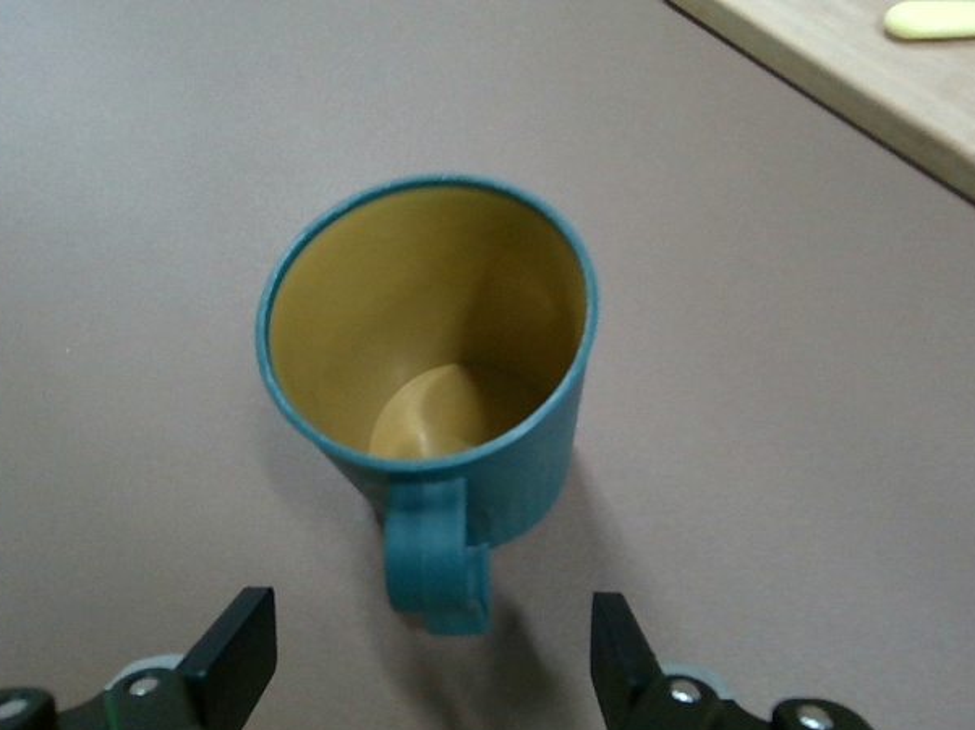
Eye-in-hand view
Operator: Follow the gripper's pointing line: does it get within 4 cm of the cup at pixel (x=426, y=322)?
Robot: no
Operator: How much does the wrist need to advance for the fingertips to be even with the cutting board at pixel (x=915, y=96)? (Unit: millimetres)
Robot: around 126 mm
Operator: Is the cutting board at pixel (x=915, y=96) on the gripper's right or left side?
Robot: right
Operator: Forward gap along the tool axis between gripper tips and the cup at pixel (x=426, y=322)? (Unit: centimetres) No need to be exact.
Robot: around 6 cm
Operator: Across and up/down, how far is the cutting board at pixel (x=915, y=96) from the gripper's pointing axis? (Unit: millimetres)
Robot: 204 mm to the right and 183 mm up
